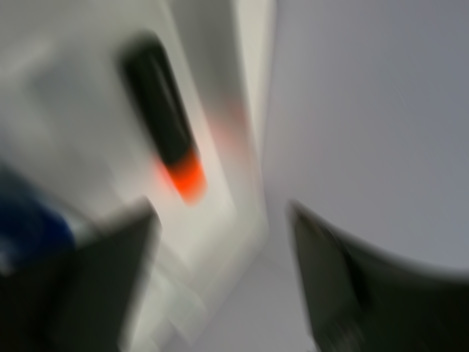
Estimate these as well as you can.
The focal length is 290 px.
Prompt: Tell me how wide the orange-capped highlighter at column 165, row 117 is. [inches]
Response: 0.8 inches

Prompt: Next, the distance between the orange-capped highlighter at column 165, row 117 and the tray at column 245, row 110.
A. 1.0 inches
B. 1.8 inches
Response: B.

